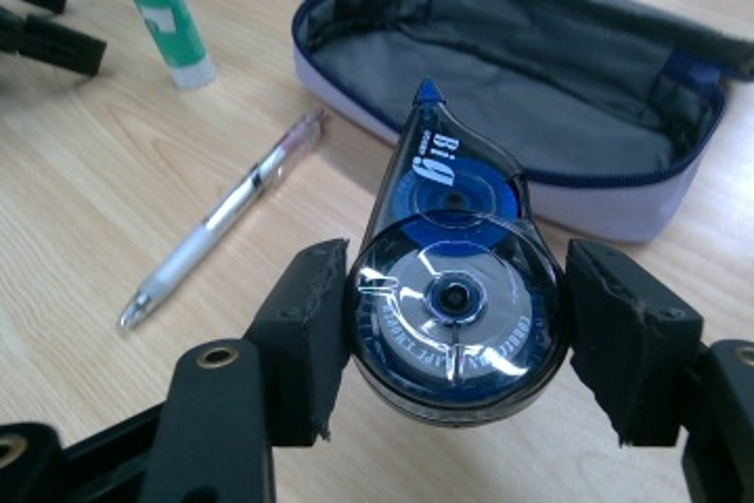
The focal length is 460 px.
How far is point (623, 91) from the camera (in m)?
0.249
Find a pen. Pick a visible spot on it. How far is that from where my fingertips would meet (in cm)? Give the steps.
Where the fingertips would meet: at (456, 277), depth: about 11.2 cm
Pen: at (269, 172), depth: about 22.9 cm
Ahead = object depth - fingertip depth = 22.9 - 11.2 = 11.7 cm
Right of the fingertips: about -8.5 cm
Down from the fingertips: about -4.6 cm
Straight-line distance = sqrt(ahead^2 + right^2 + down^2) = sqrt(11.7^2 + (-8.5)^2 + (-4.6)^2) = 15.2 cm
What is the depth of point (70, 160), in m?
0.248
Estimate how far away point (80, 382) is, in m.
0.177
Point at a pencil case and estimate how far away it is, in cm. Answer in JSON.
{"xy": [589, 80], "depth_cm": 25.6}
